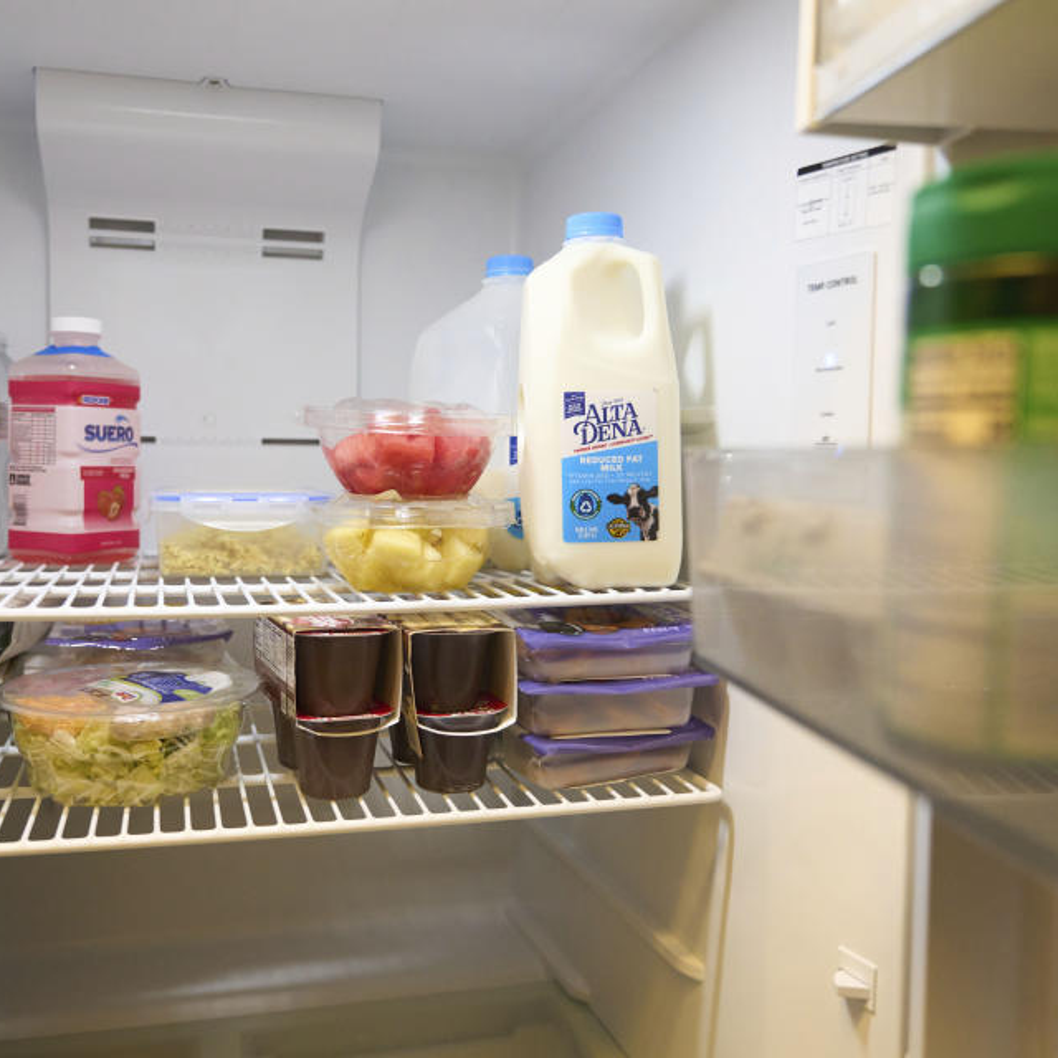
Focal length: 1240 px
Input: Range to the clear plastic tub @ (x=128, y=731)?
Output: That's 749 mm.
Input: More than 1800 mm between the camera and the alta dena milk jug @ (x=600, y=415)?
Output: nope
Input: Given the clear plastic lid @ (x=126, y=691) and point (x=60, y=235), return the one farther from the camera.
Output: Point (x=60, y=235) is further.
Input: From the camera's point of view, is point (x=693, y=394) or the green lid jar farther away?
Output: I'd go with point (x=693, y=394).
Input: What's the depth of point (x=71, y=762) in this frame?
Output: Point (x=71, y=762) sits about 743 mm away.
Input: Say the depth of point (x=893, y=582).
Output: I'd estimate 405 mm.
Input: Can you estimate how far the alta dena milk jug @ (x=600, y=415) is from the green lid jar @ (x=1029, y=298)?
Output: I get 456 mm.
